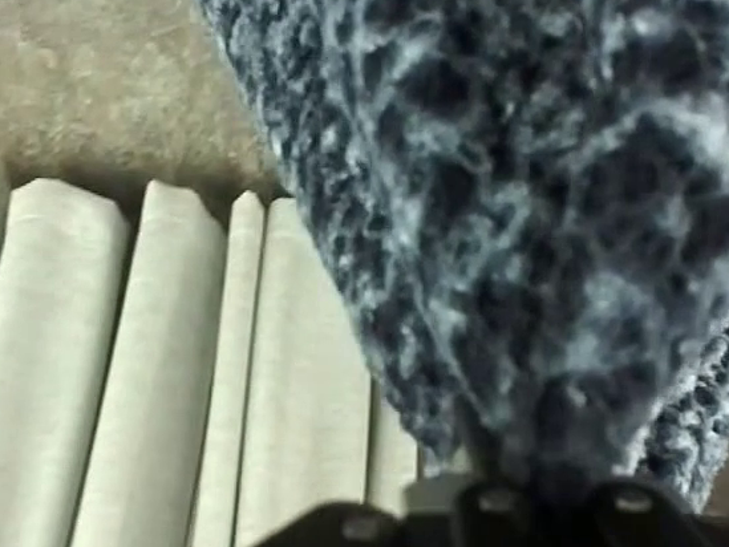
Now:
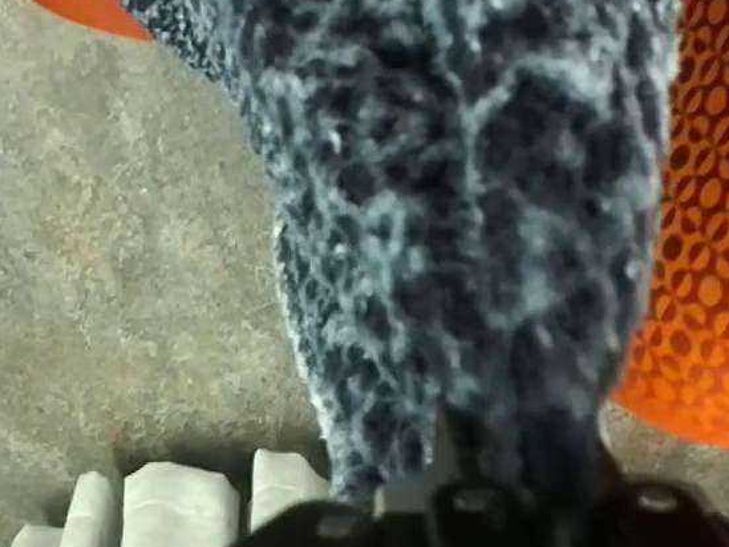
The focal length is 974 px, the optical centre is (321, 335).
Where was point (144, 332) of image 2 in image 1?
[43, 38]
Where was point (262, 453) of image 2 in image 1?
[155, 184]
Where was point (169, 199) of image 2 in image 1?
out of view
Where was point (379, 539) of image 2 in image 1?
on the gripper
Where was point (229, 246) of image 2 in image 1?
out of view
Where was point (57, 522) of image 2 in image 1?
out of view
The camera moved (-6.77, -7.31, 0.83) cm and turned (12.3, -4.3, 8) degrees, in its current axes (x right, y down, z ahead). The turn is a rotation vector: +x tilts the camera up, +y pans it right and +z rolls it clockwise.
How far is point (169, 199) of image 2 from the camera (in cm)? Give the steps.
In image 1: out of view, so can't triangulate
Depth by eye ≈ 154.0 cm
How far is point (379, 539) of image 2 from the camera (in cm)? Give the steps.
In image 1: it moves with the camera, so can't triangulate
Depth by eye ≈ 12.4 cm
